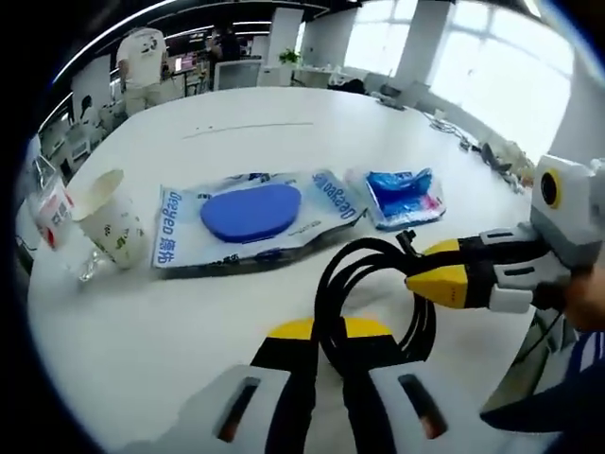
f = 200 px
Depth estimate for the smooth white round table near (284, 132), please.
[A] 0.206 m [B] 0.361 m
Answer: B
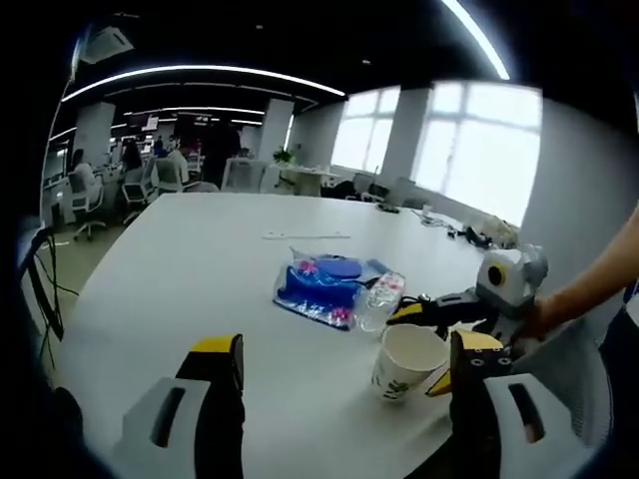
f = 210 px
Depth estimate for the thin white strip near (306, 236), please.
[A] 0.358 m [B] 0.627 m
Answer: B
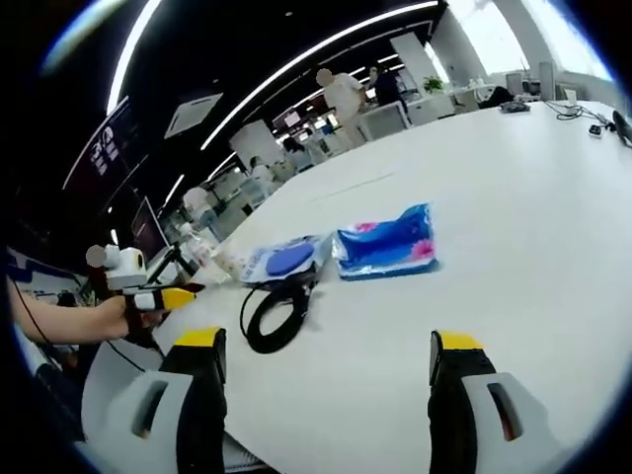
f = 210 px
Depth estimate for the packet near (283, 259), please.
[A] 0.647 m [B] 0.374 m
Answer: B
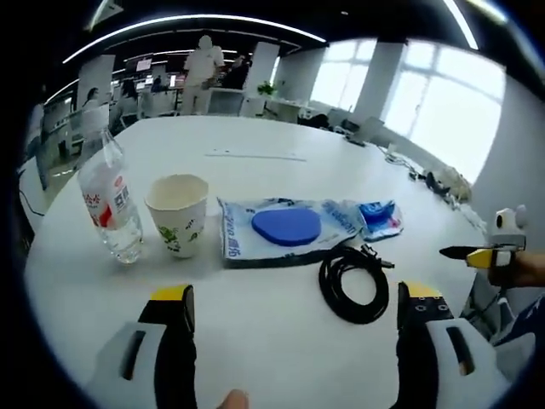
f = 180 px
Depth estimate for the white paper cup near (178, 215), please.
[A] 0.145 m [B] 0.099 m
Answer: A
